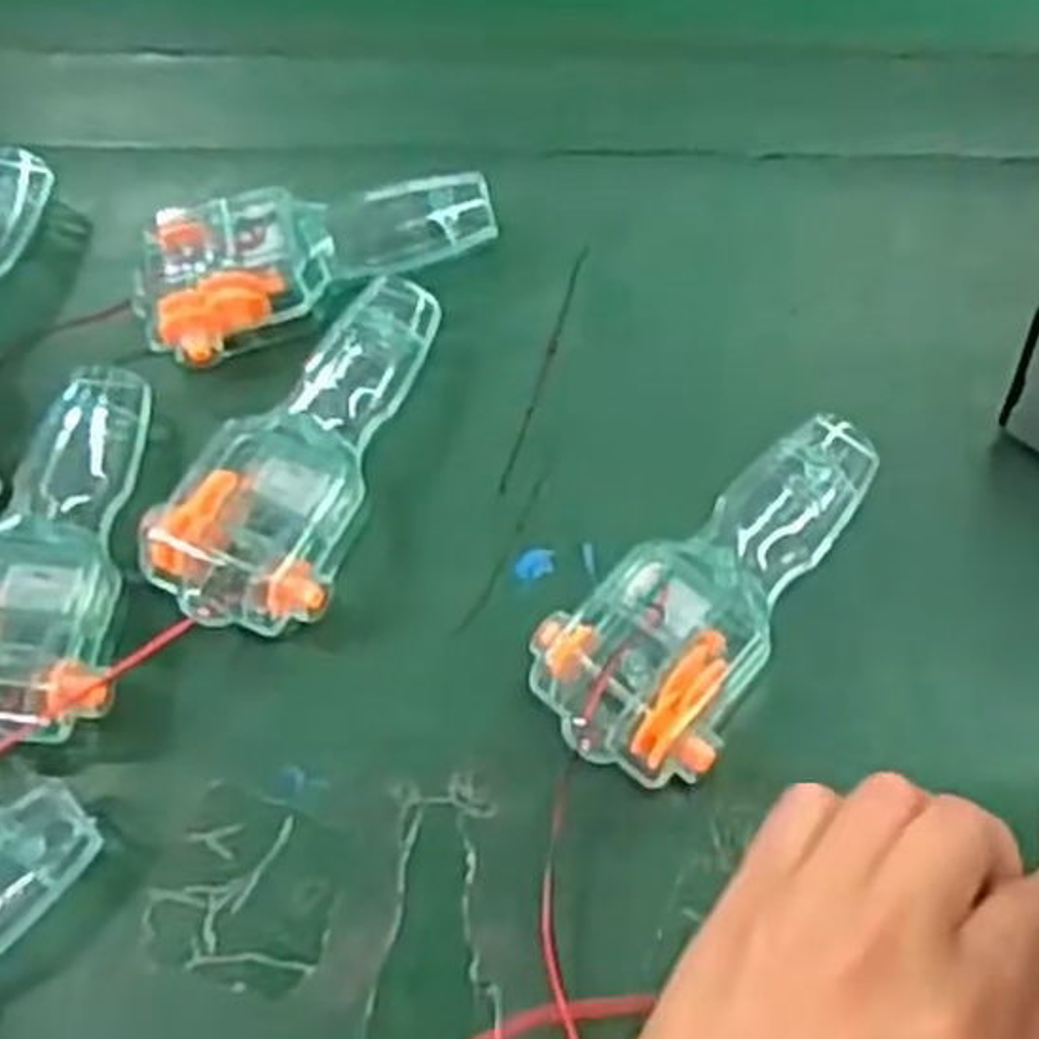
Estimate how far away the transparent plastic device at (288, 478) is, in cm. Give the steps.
Edges: (441, 309), (181, 613)
Physical size: about 13.2 cm
Apparent size = sqrt((441 - 181)^2 + (613 - 309)^2) = 400 px
Focal length: about 1280 px
Distance = focal length * physical size / apparent size = 1280 * 13.2 / 400 = 42.2 cm
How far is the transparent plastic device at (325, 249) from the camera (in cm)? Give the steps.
Edges: (144, 322), (483, 175)
Physical size: about 13.2 cm
Apparent size = sqrt((483 - 144)^2 + (322 - 175)^2) = 369 px
Distance = focal length * physical size / apparent size = 1280 * 13.2 / 369 = 45.8 cm
